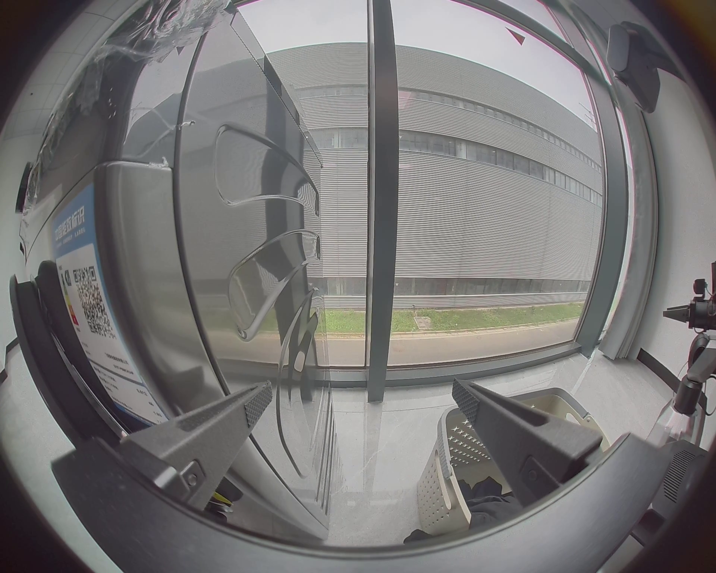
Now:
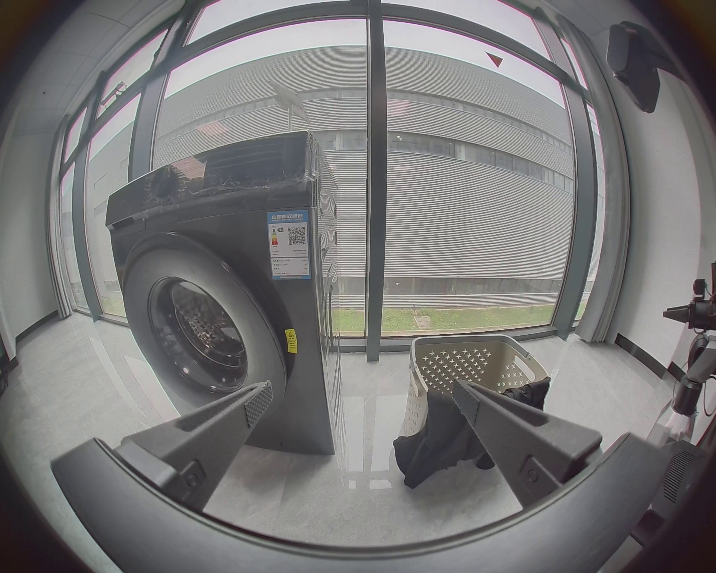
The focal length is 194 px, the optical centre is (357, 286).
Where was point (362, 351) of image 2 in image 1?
[362, 387]
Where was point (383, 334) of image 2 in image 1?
[389, 360]
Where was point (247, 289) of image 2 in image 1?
out of view
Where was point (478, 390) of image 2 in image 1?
on the gripper
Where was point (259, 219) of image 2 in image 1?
out of view
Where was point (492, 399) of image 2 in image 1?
on the gripper
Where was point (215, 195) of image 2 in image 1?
out of view
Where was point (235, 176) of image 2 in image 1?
out of view
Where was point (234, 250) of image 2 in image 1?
out of view
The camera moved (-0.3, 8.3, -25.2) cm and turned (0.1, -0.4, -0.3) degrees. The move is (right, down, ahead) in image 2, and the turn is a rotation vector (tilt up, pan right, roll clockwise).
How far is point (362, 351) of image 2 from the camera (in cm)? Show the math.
In image 1: (362, 387)
Lens distortion: too large to triangulate
Depth ≈ 105.9 cm
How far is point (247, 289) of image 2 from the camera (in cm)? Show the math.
In image 1: out of view, so can't triangulate
Depth ≈ 27.3 cm
